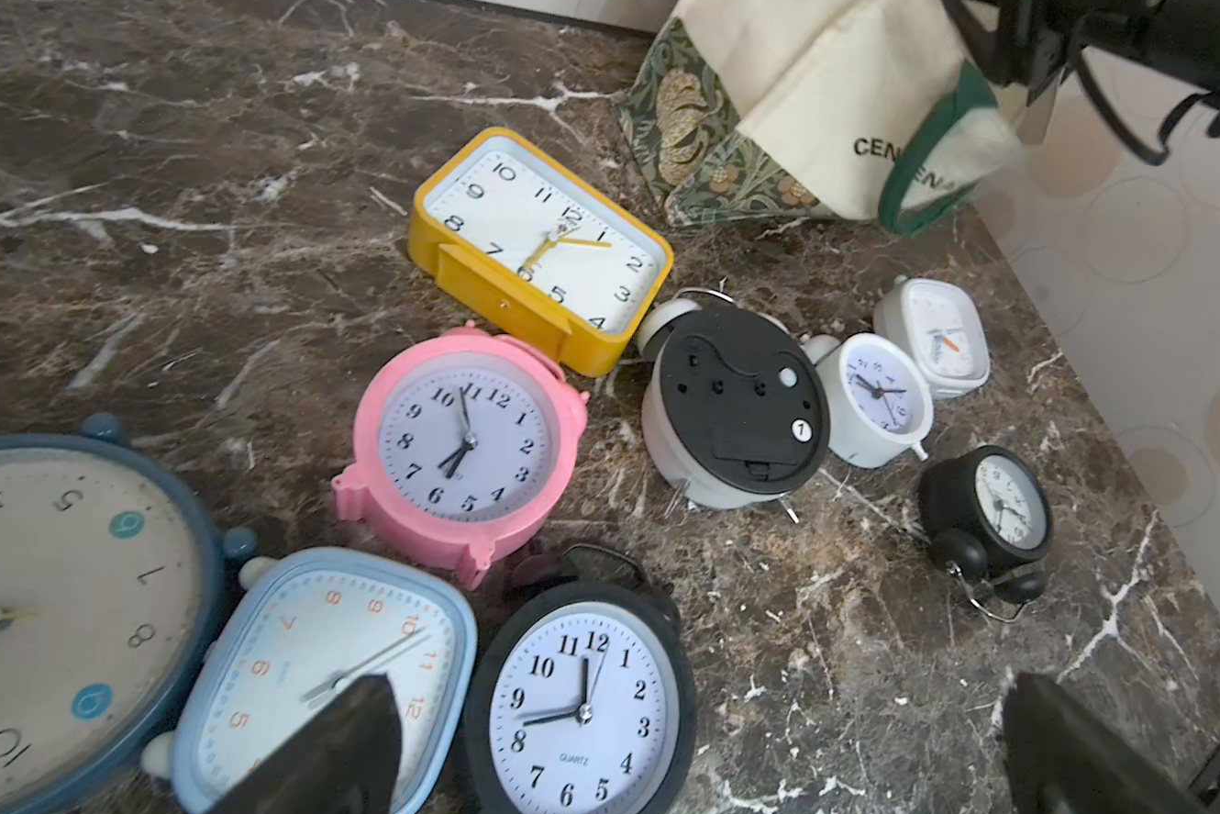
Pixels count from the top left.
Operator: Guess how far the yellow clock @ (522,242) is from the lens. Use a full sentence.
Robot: From where the picture was taken, the yellow clock @ (522,242) is about 0.382 m away.
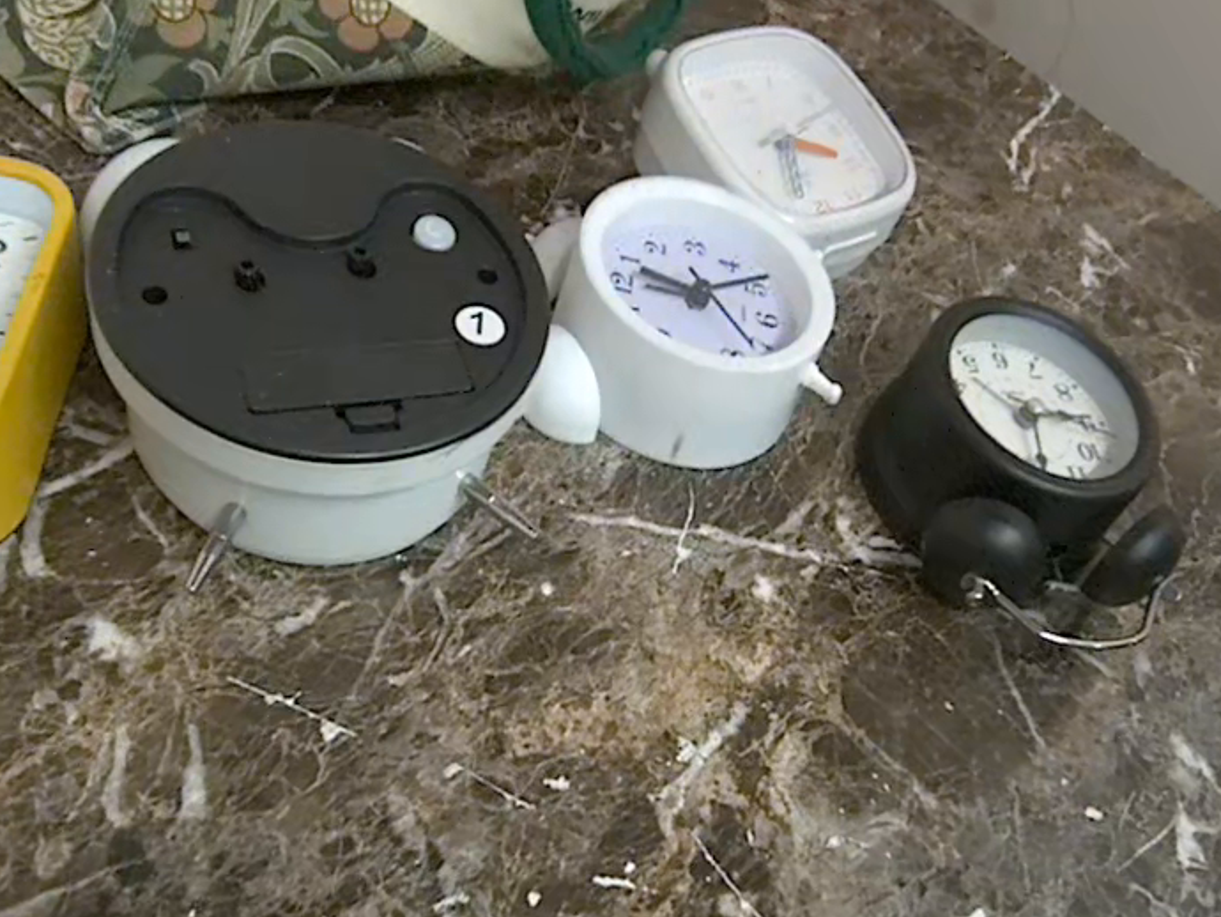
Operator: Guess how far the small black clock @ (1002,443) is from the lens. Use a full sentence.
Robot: From where the picture was taken, the small black clock @ (1002,443) is about 0.361 m away.
